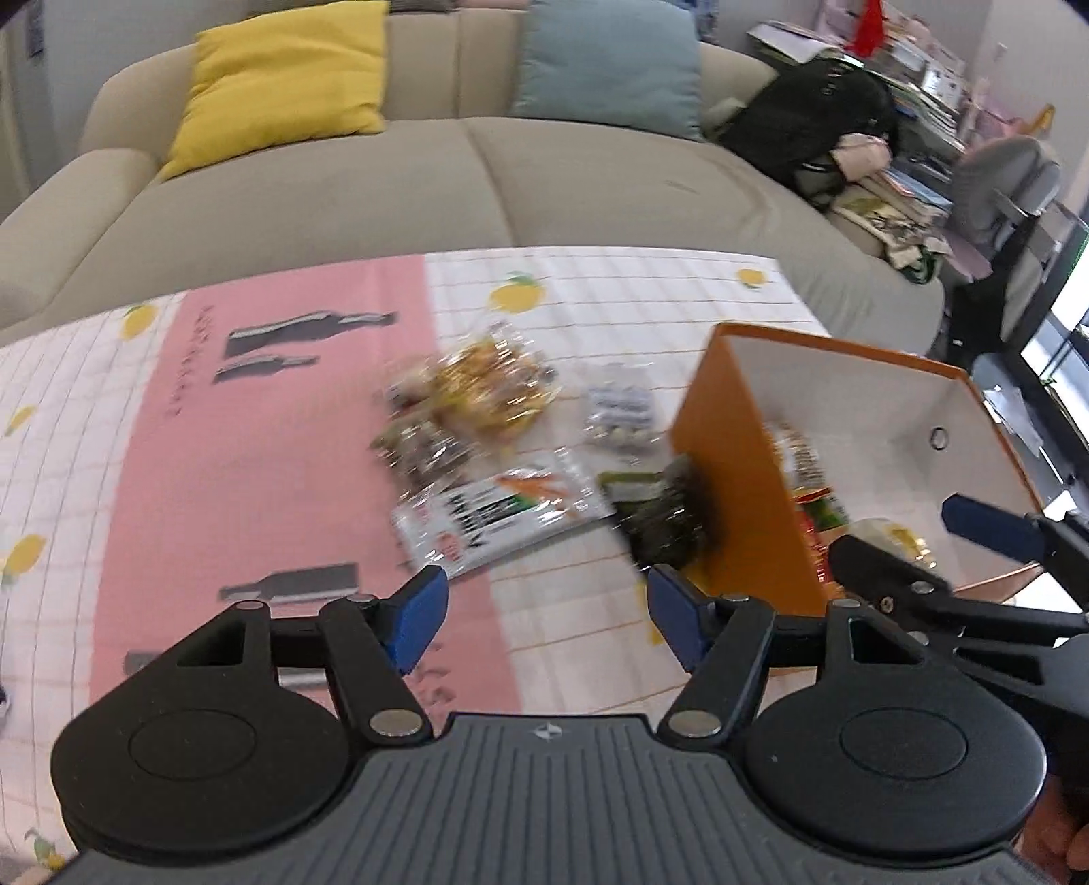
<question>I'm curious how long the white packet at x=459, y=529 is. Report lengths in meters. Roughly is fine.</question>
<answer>0.14m.</answer>
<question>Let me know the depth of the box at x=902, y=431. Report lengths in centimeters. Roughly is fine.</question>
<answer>44cm.</answer>
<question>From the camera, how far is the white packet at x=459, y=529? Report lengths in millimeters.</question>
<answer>323mm.</answer>
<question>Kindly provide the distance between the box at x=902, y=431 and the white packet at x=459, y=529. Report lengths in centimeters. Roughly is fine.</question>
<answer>45cm.</answer>
